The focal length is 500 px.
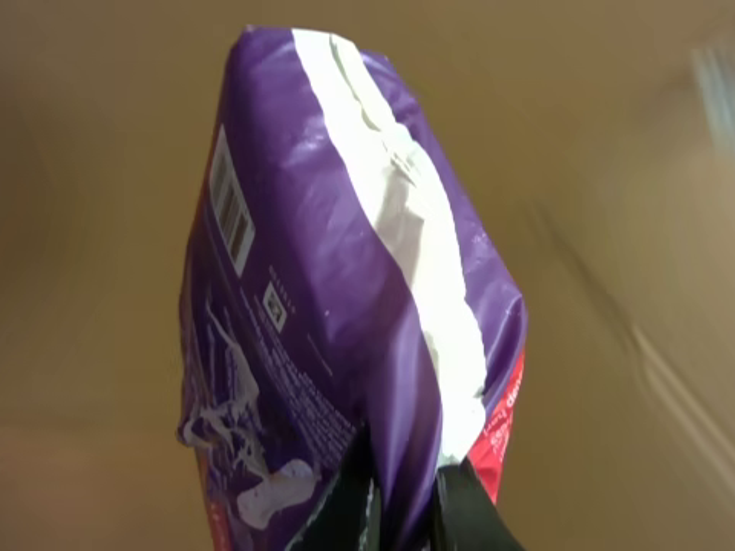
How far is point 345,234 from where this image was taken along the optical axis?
0.271ft

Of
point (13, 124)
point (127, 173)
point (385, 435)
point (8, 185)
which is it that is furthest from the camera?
point (127, 173)

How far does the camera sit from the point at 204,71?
271 millimetres

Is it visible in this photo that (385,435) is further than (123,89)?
No

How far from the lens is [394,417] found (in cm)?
7.0

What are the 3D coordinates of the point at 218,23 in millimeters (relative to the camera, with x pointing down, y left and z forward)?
(-130, 76, 260)

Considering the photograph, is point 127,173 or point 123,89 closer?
point 123,89

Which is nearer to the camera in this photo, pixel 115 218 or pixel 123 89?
pixel 123 89

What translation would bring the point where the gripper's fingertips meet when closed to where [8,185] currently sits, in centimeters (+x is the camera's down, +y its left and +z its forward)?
(-8.0, 19.0, 17.2)

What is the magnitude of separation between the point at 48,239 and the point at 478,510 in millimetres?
314

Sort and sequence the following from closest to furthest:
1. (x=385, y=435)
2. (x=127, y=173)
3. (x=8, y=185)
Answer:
(x=385, y=435) → (x=8, y=185) → (x=127, y=173)

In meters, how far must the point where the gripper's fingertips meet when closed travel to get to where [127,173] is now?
0.262

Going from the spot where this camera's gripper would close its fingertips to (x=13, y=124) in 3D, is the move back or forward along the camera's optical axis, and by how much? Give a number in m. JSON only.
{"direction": "forward", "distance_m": 0.151}

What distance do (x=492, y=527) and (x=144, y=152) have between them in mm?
288

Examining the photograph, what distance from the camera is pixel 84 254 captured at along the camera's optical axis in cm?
31.5

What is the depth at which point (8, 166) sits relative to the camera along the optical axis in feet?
0.850

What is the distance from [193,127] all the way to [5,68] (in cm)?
8.7

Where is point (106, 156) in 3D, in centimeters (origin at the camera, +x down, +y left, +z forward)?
(-6.5, 14.2, 28.0)

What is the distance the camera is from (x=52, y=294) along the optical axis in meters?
0.321

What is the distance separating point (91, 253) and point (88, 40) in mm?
131

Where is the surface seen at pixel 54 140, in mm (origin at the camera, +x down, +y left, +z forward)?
(-68, 157, 260)

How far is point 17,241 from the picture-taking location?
292 millimetres

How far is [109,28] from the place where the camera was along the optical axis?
235 millimetres

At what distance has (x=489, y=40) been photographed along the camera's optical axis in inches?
14.33
